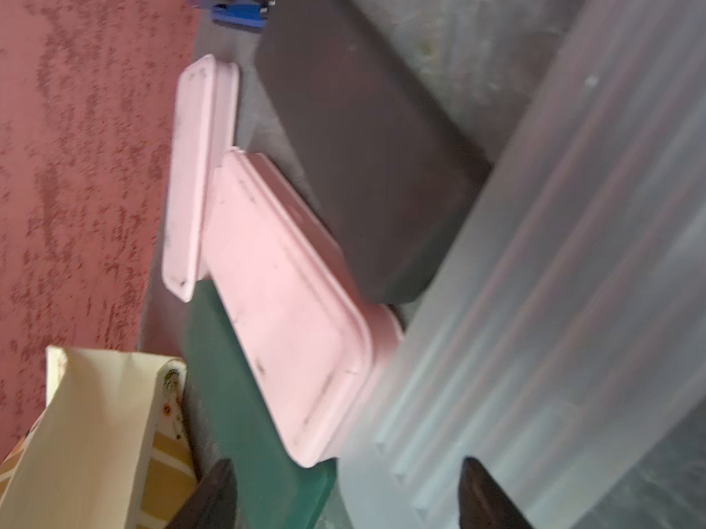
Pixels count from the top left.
<question>Is the pink case near <319, 338> located on the left relative to the gripper in this image?
A) No
B) Yes</question>
<answer>B</answer>
<question>How far is the pink case near <319, 338> in front of your fingers, counting only the direction they point?
A) 17 cm
B) 9 cm</question>
<answer>B</answer>
